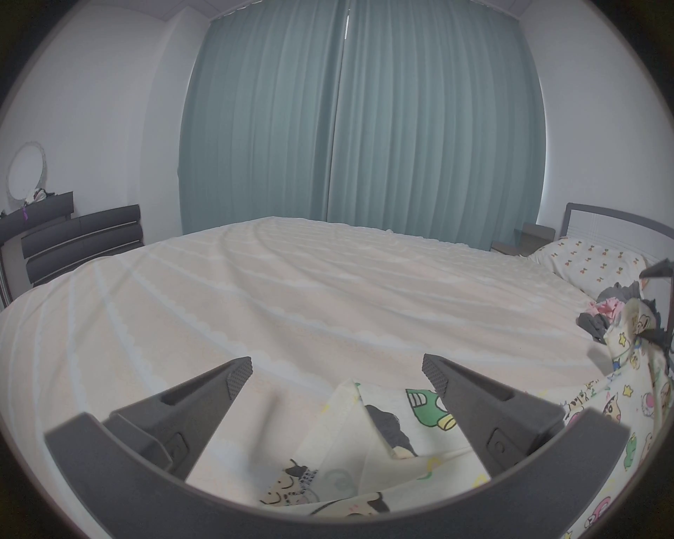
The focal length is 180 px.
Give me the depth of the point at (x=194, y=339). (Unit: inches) Somewhere near 6.0 inches.
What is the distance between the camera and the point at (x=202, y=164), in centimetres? That's 132.7 centimetres.
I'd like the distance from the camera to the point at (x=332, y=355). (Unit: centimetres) That's 16.2 centimetres.
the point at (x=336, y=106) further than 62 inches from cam No.
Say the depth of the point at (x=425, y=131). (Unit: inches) About 38.2 inches.
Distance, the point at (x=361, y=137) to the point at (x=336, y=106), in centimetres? 29.6 centimetres
